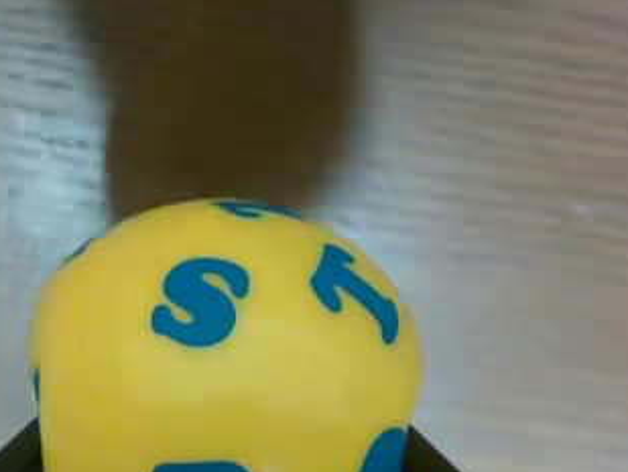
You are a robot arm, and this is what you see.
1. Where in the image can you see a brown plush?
No brown plush in this image.
2. Point to the yellow toy.
<224, 387>
